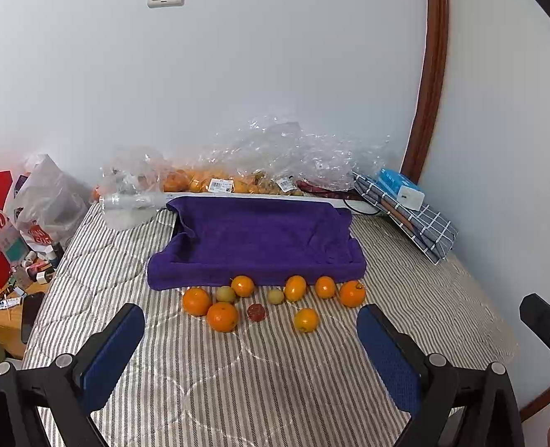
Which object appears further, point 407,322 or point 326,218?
point 326,218

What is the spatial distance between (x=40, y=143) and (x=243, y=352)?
0.77 m

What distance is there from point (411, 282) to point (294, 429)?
0.36 m

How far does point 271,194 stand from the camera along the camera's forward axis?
0.61 metres

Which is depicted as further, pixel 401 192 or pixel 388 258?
pixel 401 192

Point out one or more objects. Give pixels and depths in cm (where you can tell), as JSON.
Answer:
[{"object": "cluttered low stand", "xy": [7, 310]}, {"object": "blue-white box", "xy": [401, 194], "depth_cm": 61.5}, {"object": "striped table", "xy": [256, 393], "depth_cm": 24.7}, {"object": "purple towel-lined tray", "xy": [256, 235], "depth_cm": 48.8}]

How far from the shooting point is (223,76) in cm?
54.8

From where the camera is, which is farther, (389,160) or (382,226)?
(389,160)

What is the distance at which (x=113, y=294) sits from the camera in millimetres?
321

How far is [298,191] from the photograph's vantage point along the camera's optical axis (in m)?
0.62

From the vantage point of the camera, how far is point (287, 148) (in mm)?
656

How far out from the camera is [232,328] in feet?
1.01

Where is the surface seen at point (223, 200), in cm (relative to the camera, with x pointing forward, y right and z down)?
(52.5, -10.8, -4.8)

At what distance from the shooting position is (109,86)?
0.47 m

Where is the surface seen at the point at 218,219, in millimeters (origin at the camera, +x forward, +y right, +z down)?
(509, -114, -8)

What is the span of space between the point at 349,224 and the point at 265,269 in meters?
0.28

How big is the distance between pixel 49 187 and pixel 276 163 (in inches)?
22.89

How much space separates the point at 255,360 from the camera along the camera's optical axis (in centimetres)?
28.4
